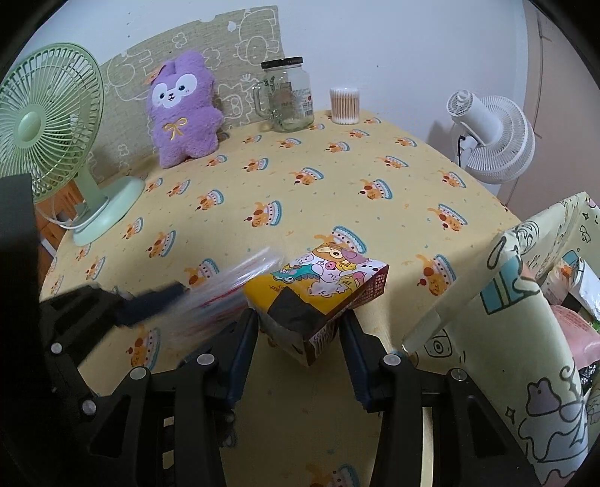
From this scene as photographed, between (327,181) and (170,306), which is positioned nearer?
(170,306)

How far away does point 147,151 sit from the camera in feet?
1.327

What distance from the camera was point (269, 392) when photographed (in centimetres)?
12.1

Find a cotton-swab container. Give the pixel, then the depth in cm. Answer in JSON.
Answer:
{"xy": [345, 106], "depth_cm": 35.8}

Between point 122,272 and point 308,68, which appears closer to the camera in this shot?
point 122,272

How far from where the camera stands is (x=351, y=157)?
282mm

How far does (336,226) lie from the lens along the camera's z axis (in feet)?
0.662

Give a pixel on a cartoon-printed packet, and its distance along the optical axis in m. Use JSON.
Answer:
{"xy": [319, 289], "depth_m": 0.114}

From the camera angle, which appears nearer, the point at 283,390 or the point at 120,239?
the point at 283,390

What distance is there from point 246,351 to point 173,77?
451 mm

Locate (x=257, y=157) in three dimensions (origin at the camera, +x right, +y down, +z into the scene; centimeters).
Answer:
(-6.0, -14.9, 31.6)

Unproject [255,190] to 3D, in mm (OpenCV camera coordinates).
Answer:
(-49, -78, 256)

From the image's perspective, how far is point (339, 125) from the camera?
0.381 metres

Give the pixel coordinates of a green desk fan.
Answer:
(49, 124)

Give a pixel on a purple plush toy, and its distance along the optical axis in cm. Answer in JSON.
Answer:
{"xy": [184, 112], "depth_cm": 29.8}

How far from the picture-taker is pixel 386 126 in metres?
0.363

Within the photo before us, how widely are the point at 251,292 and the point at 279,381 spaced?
0.059m

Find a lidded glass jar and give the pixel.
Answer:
[291,96]

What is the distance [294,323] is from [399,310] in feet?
0.276

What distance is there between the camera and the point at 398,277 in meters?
0.160

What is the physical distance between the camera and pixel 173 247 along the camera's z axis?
0.214m

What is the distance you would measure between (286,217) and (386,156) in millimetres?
178

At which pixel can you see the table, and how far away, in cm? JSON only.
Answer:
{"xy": [338, 180], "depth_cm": 25.0}
